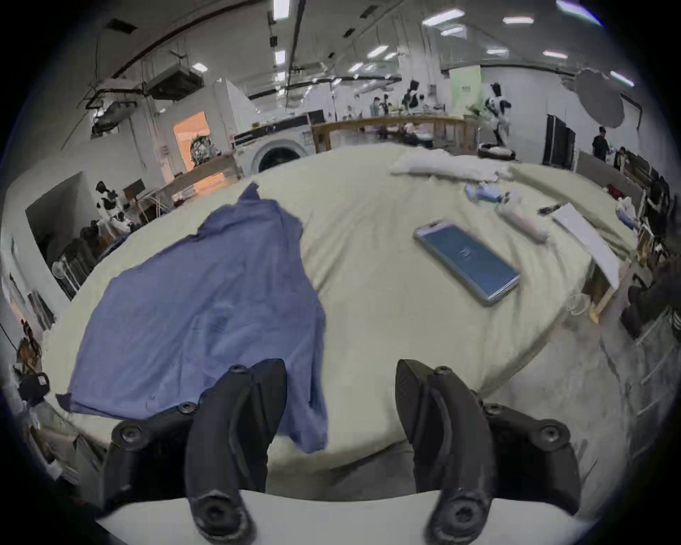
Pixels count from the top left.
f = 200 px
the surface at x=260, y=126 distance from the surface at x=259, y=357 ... 160.1 cm
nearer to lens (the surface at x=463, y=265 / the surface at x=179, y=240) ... the surface at x=463, y=265
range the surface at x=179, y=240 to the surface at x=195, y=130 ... 674.1 cm
